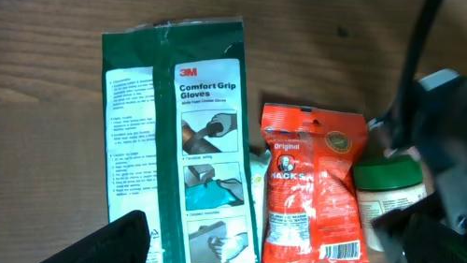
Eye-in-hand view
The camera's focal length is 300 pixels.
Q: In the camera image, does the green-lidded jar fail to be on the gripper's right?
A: no
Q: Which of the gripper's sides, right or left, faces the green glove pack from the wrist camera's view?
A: left
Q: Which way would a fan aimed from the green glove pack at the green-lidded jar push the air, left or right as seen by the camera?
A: right
